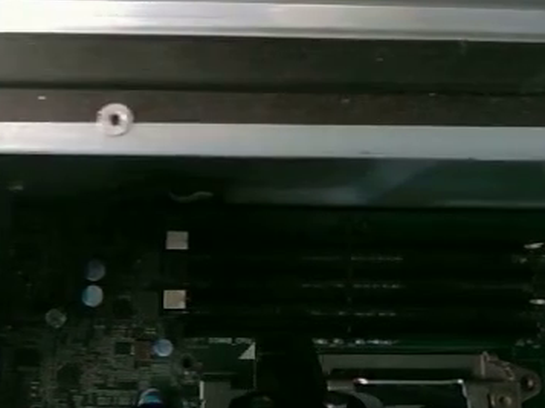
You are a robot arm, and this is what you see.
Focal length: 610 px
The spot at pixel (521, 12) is 0 cm above the table.
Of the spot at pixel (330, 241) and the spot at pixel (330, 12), the spot at pixel (330, 12) is lower.
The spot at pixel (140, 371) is 2 cm above the table.
